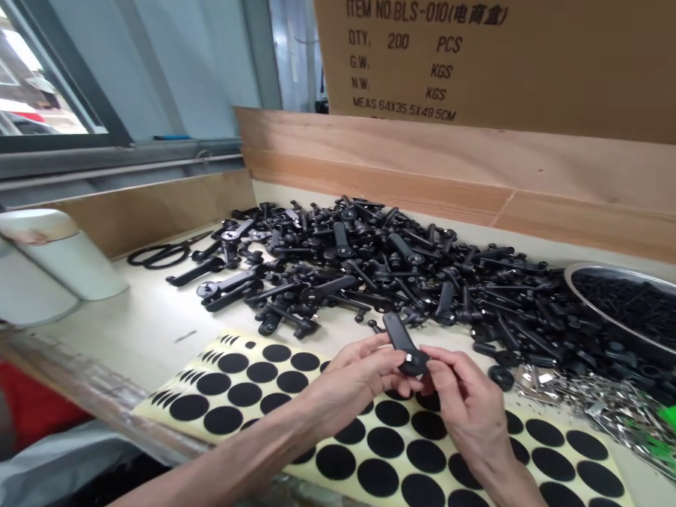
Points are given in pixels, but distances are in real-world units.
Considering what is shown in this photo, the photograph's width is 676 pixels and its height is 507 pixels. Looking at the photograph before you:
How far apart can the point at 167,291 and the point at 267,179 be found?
461 mm

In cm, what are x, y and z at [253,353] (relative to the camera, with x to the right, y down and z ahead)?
(-11.2, 18.1, 33.6)

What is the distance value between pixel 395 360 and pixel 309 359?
13.9cm

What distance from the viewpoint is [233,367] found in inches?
12.65

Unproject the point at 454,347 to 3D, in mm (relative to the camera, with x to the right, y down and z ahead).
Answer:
(184, 196, 347)

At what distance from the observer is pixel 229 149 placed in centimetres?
72.0

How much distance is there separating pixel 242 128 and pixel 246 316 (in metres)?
0.62

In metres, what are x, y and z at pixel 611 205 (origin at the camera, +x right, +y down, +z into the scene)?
(0.504, -0.117, 0.370)

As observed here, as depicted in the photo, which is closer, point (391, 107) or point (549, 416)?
point (549, 416)

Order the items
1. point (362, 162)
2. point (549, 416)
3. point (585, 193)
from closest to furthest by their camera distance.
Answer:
point (549, 416)
point (585, 193)
point (362, 162)

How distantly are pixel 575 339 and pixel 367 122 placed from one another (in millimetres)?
639

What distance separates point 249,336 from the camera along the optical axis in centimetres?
36.4

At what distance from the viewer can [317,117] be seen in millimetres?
523

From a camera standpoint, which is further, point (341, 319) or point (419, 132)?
point (419, 132)

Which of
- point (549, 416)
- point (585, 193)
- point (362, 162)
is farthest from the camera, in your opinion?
point (362, 162)

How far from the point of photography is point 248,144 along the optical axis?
659mm

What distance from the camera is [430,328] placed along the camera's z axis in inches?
14.96

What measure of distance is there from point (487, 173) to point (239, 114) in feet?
2.05

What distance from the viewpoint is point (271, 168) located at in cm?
67.4

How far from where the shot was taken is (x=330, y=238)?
508mm

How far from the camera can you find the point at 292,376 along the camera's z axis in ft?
1.01

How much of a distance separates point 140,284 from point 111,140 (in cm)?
41.4
